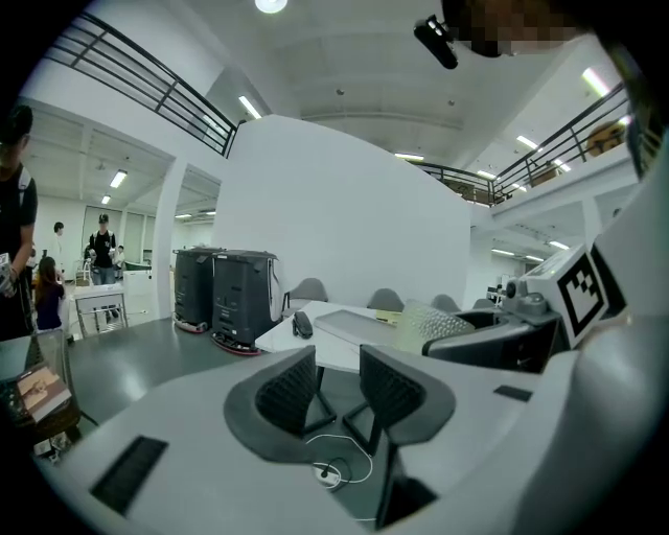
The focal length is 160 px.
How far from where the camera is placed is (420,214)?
1.753 metres

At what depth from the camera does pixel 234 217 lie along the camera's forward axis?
2274mm

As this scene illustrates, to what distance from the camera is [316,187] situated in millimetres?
1996

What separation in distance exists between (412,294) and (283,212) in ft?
6.617

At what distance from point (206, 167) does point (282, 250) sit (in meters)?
2.075

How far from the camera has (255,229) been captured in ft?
7.183

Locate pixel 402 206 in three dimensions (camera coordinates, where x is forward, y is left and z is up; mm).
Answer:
(1791, -834, 767)

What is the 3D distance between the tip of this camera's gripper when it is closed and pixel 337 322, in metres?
0.690

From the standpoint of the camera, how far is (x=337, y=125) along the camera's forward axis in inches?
176.27

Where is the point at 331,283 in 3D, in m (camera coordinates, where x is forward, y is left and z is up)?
(1.986, 0.044, -0.196)

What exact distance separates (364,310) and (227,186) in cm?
303.5

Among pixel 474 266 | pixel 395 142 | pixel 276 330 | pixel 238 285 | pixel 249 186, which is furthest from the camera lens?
pixel 395 142

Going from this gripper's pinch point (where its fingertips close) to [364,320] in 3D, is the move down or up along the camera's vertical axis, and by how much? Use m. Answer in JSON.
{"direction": "down", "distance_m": 0.230}

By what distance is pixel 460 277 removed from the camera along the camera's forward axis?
1.682m

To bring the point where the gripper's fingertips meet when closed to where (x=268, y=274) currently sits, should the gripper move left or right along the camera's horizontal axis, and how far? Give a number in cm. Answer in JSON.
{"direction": "left", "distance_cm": 74.8}

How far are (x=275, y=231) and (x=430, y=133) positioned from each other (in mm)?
5865

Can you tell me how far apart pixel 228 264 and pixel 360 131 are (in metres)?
6.092

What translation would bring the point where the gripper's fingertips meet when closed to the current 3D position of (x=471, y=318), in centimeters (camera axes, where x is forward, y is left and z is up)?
(4.0, -15.5, -0.7)

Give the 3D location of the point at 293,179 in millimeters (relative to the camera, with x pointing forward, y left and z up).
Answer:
(2061, 608, 1288)

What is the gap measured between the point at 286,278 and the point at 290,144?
6.882 feet

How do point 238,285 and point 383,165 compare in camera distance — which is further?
point 383,165

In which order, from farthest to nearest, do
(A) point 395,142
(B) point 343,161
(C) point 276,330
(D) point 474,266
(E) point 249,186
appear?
(A) point 395,142
(D) point 474,266
(E) point 249,186
(B) point 343,161
(C) point 276,330

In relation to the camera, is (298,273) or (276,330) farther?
(298,273)

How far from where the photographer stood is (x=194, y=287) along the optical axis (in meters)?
1.539

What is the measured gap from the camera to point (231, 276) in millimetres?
1395

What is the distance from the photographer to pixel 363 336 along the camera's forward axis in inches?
24.96

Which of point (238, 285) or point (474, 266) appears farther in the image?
point (474, 266)
